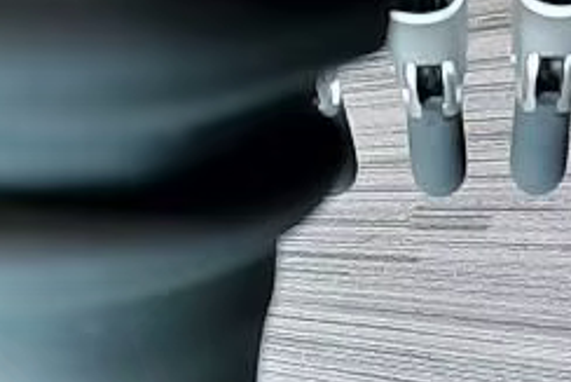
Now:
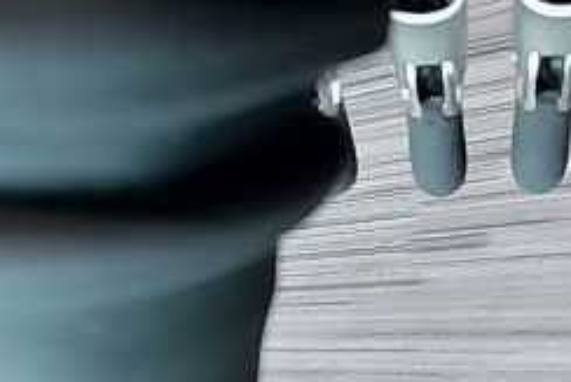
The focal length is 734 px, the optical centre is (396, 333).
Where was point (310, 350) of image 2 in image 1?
[302, 318]
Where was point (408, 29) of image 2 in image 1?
on the gripper
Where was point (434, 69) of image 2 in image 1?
on the gripper
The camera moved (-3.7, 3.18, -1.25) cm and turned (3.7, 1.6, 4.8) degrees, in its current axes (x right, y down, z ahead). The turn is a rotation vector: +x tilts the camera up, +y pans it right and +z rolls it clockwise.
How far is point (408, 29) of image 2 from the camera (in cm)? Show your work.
Match in image 1: it moves with the camera, so can't triangulate
Depth by eye ≈ 12.7 cm
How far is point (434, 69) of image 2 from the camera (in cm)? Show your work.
Match in image 1: it moves with the camera, so can't triangulate
Depth by eye ≈ 14.1 cm
